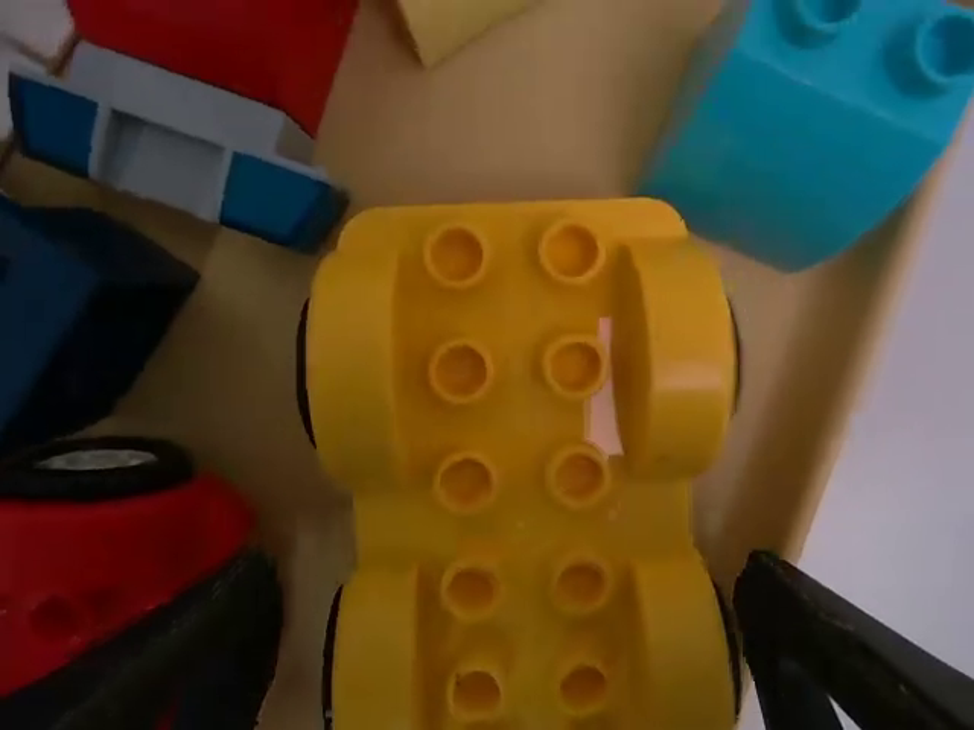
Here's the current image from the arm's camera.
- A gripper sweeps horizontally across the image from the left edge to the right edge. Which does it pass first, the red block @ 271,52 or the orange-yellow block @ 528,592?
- the red block
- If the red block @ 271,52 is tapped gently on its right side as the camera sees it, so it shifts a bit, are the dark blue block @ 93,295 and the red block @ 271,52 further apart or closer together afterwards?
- closer together
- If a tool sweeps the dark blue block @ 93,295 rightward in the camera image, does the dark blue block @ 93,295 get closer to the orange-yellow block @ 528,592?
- yes
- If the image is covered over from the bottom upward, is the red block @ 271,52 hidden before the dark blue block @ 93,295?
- no
